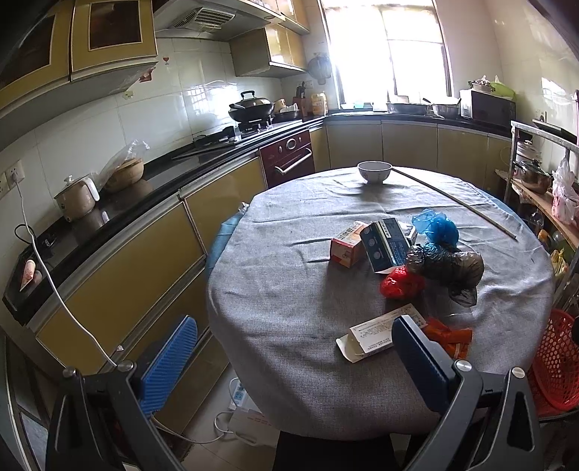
Operator: Give the depth of the surface at (201, 421) relative to the camera. Tell me briefly.
Robot: Around 0.658 m.
Operator: Give the depth of the surface at (474, 290) relative to the camera. Tell me briefly.
Robot: Around 0.238 m.
Operator: Give the depth of the surface at (440, 126) relative to the camera. Tell me briefly.
Robot: Around 1.251 m.
Operator: Give the depth of the surface at (251, 68) relative to the camera. Tell me briefly.
Robot: Around 1.372 m.
Operator: Give the depth of the surface at (184, 420) relative to the camera. Tell me briefly.
Robot: Around 0.587 m.
Operator: Give the depth of the surface at (301, 55) relative to the camera. Tell me briefly.
Robot: Around 1.704 m.
Operator: distance camera the surface at (155, 77)
Tell me briefly.
Robot: The depth is 0.875 m.
Operator: What's the straight distance from the surface at (301, 55) over to the surface at (440, 126)? Tell me briefly.
Robot: My estimate is 1.420 m.
